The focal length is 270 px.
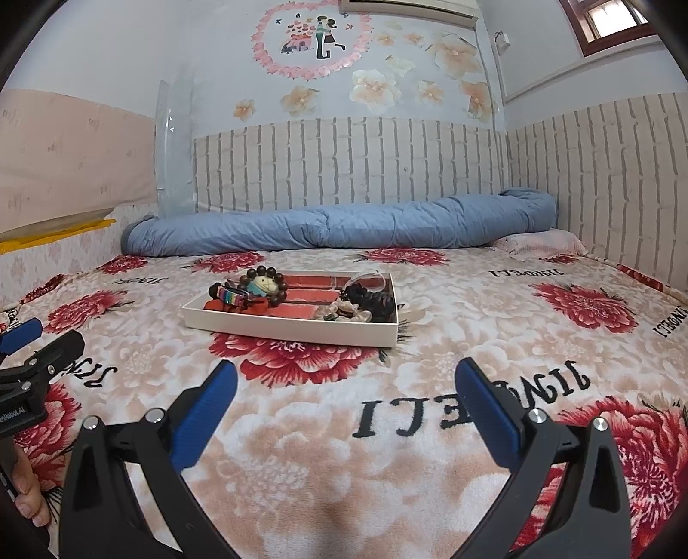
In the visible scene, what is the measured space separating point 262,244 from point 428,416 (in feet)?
2.855

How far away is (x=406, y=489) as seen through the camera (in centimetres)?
13.6

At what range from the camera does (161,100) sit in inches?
40.31

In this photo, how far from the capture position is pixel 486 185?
128.7 centimetres

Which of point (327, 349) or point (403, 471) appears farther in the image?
point (327, 349)

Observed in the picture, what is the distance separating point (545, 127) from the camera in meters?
0.834

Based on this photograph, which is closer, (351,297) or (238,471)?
(238,471)

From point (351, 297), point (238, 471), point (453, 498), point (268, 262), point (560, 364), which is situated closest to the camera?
point (453, 498)

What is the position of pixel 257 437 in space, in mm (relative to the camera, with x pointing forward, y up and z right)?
(186, -130, -74)

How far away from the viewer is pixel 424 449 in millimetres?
173

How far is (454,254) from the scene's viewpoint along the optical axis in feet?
2.759

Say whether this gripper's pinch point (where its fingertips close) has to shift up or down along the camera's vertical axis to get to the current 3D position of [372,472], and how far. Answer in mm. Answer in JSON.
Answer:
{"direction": "down", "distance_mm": 100}

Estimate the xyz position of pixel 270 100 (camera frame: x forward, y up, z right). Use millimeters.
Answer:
(1155, 985, -406)

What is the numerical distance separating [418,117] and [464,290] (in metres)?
1.139

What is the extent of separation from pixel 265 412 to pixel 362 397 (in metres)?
0.095

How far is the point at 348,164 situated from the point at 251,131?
0.570 meters

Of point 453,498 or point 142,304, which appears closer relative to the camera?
point 453,498

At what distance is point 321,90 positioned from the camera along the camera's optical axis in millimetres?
1143

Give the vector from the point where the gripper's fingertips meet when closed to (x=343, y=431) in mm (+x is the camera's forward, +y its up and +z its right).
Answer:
(70, -89, -2)

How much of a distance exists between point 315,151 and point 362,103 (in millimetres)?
371

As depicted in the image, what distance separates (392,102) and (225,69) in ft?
3.322

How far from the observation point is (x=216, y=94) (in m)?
1.121

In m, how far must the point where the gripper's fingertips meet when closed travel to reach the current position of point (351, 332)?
0.204

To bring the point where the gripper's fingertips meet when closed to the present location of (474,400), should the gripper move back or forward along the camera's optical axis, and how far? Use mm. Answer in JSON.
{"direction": "back", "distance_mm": 43}

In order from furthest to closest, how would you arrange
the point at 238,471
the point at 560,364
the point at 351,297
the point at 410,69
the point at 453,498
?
the point at 410,69
the point at 351,297
the point at 560,364
the point at 238,471
the point at 453,498

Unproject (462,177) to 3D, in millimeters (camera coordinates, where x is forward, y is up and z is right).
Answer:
(1281, 578, 651)

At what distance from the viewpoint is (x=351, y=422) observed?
8.22 inches
